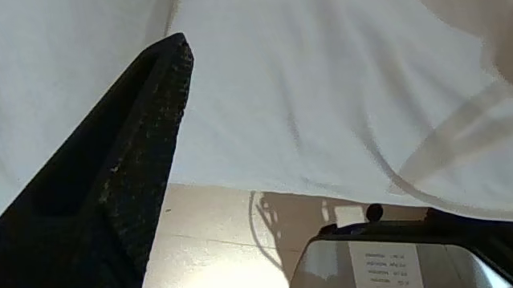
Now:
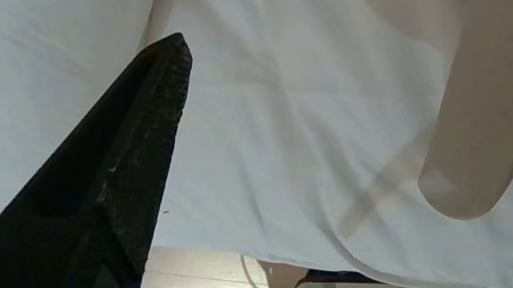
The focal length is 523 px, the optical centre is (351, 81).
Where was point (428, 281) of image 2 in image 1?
[475, 205]
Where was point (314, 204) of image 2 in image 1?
[358, 115]
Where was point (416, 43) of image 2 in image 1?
out of view
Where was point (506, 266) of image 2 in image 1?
out of view
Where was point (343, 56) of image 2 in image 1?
out of view
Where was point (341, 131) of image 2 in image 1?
[395, 32]
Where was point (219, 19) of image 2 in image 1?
out of view
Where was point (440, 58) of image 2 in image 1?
out of view
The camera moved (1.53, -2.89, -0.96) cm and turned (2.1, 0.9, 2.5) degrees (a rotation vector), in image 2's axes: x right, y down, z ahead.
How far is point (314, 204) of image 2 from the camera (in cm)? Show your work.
Same point in image 1: (358, 115)
Lens distortion: small
Without the rotation = (358, 115) rotated by (-2.1, -0.9, -2.5) degrees = (352, 134)
Shift in y = 134 - 204 = -70 px
Pixels from centre = 134 - 81 = 53 px
Depth = (focal length · move down - pixels from centre · move ahead) / shift = (523 · (-2.89) - 53 · (-0.96)) / (-70) = (-1511.47 - (-50.88)) / (-70) = -1460.59 / (-70) = 20.9 cm
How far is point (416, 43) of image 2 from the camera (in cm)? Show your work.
Same point in image 1: out of view, so can't triangulate
Depth by eye ≈ 16.2 cm
